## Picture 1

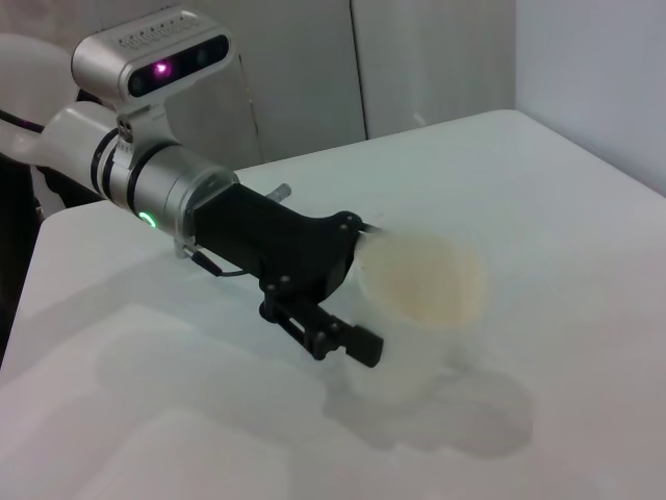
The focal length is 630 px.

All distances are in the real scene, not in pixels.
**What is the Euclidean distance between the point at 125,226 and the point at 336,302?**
distance from the point at 125,226 to the point at 336,302 is roughly 28.7 cm

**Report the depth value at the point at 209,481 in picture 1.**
The depth of the point at 209,481 in picture 1 is 39.1 cm.

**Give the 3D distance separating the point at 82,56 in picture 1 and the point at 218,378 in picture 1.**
A straight line from the point at 82,56 in picture 1 to the point at 218,378 in picture 1 would be 24.1 cm long.

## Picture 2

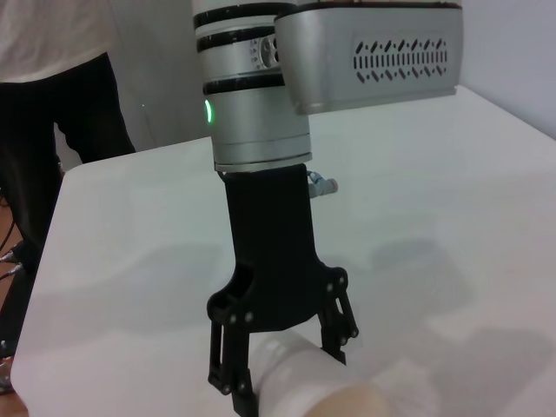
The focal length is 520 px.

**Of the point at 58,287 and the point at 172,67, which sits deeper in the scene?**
Of the point at 58,287 and the point at 172,67, the more remote from the camera is the point at 172,67.

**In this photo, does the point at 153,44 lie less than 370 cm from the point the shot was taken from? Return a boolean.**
true

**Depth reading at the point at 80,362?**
The depth of the point at 80,362 is 43.4 cm.

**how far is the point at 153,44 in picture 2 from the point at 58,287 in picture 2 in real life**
Measured in 3D, the distance from the point at 58,287 in picture 2 to the point at 153,44 in picture 2 is 151.2 cm.

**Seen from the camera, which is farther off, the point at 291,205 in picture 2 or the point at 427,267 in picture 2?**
When the point at 291,205 in picture 2 and the point at 427,267 in picture 2 are compared by camera distance, the farther is the point at 427,267 in picture 2.

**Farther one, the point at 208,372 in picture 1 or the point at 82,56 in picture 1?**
Of the point at 208,372 in picture 1 and the point at 82,56 in picture 1, the camera is farther from the point at 208,372 in picture 1.

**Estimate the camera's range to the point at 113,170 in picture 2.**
Measured from the camera, the point at 113,170 in picture 2 is 72.6 cm away.

